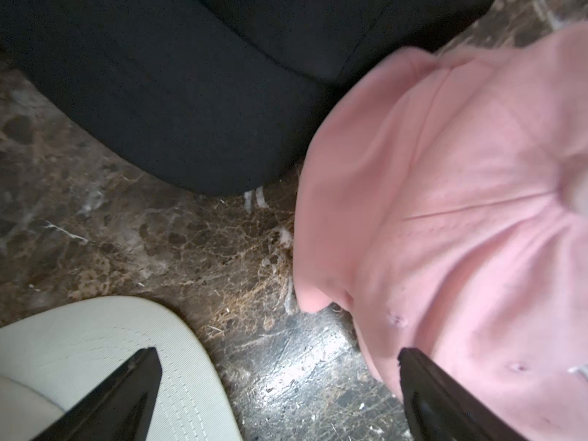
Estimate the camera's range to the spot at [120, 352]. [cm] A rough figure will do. The camera is 14cm from the spot at [120, 352].
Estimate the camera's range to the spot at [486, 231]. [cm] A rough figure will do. The camera is 8cm from the spot at [486, 231].
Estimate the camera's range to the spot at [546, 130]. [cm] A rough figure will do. The camera is 8cm from the spot at [546, 130].
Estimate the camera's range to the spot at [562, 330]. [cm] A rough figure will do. The camera is 9cm from the spot at [562, 330].
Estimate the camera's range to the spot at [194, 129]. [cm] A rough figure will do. The camera is 12cm from the spot at [194, 129].
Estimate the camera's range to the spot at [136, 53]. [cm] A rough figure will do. The camera is 11cm from the spot at [136, 53].
